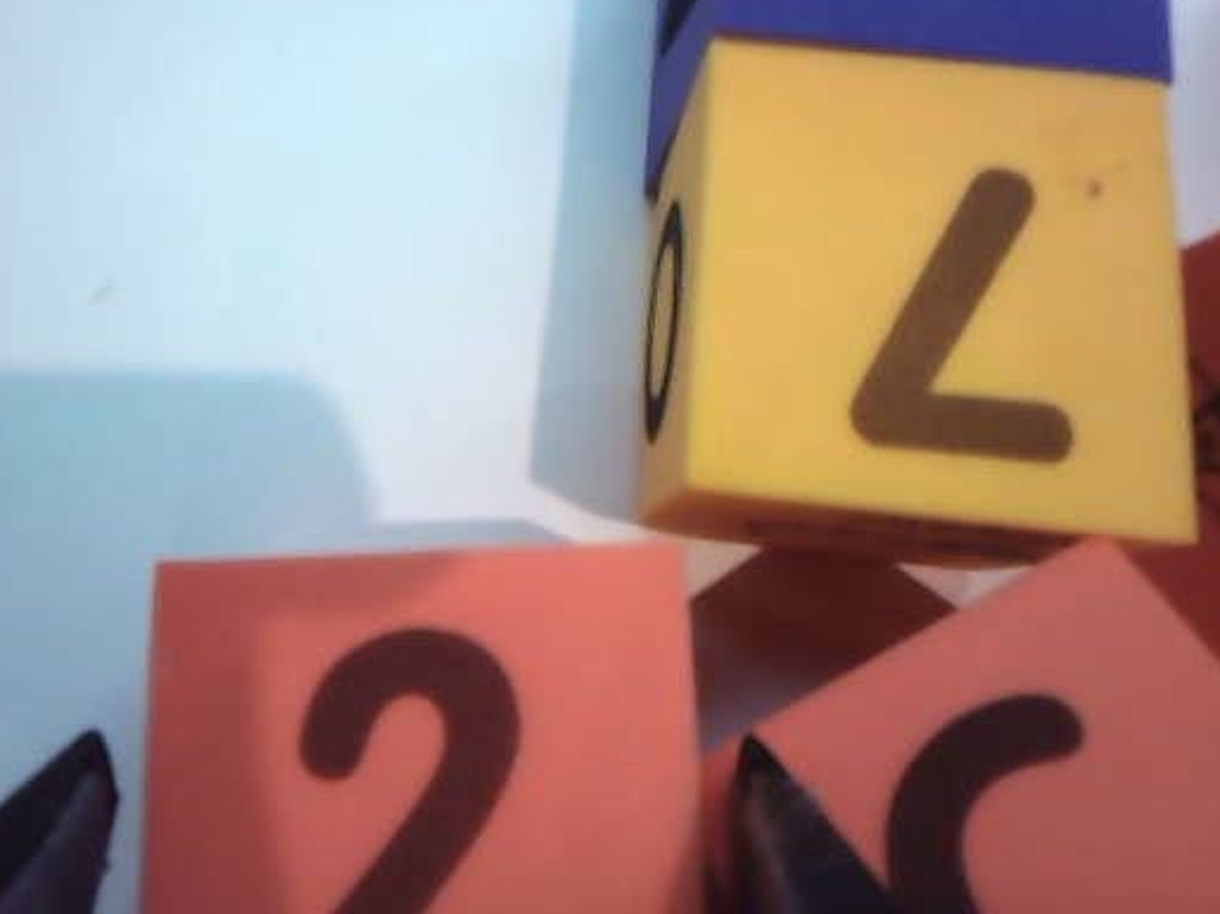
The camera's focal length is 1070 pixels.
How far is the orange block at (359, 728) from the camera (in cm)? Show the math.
Real size: about 4.7 cm
Endpoints: (150, 728), (694, 728)
Size in pixels = 694 - 150 = 544 px
Depth = focal length * real size / size in pixels = 1070 * 4.7 / 544 = 9.2 cm
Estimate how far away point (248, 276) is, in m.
0.153
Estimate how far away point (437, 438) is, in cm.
15.0
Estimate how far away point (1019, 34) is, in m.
0.110
